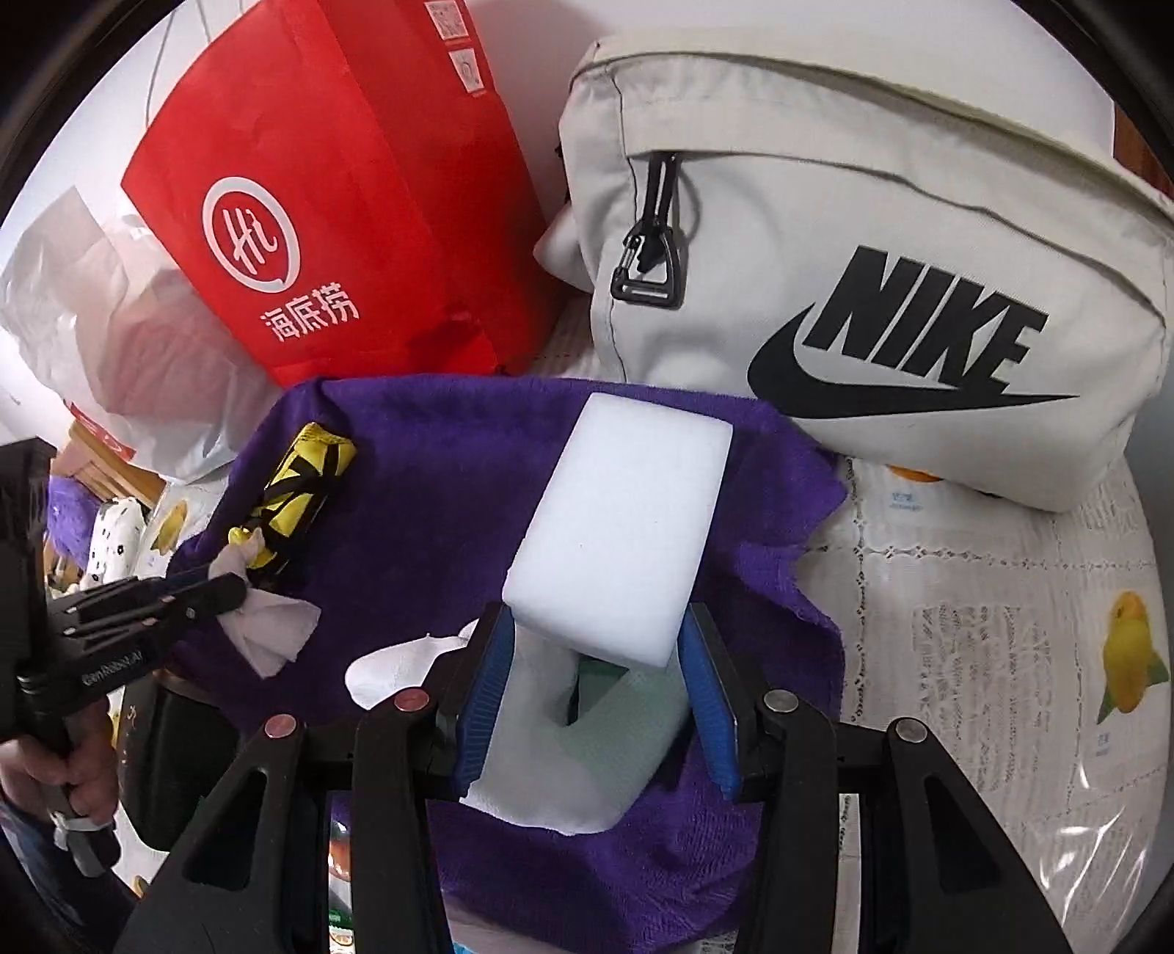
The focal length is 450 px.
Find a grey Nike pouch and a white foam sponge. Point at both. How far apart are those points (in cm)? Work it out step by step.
Grey Nike pouch: at (943, 286), depth: about 10.6 cm
White foam sponge: at (601, 577), depth: about 11.4 cm
Difference in the image plane: about 14.8 cm
Depth difference = 11.4 - 10.6 = 0.8 cm
Distance = sqrt(difference in the image plane^2 + depth difference^2) = sqrt(14.8^2 + 0.8^2) = 14.8 cm
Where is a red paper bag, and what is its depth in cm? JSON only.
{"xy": [332, 177], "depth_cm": 13.5}
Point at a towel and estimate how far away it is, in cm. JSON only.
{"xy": [405, 555], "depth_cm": 21.2}
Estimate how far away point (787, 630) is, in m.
0.122
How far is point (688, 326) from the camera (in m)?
0.165
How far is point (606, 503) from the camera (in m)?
0.126
